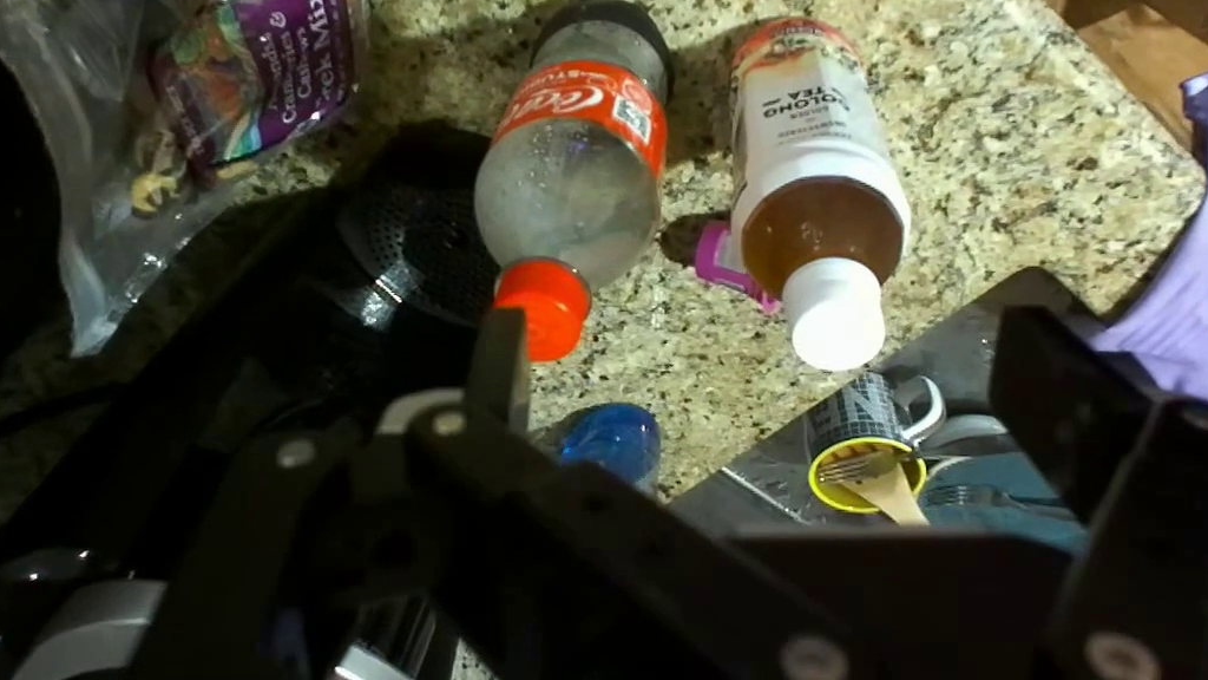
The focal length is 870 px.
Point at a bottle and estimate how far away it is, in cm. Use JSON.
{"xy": [577, 172], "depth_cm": 30.8}
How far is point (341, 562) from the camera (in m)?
0.111
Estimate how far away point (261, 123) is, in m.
0.384
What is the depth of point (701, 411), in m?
0.597
